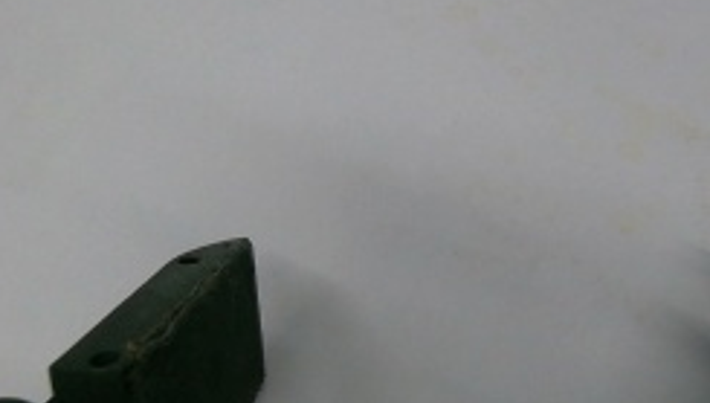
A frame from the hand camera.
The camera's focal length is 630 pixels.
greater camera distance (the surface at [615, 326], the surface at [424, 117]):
the surface at [424, 117]
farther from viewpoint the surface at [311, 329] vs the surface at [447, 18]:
the surface at [447, 18]
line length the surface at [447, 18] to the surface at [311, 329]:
3.2 inches
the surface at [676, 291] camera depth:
4.4 inches
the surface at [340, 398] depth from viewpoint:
4.2 inches
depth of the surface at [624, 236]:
4.7 inches
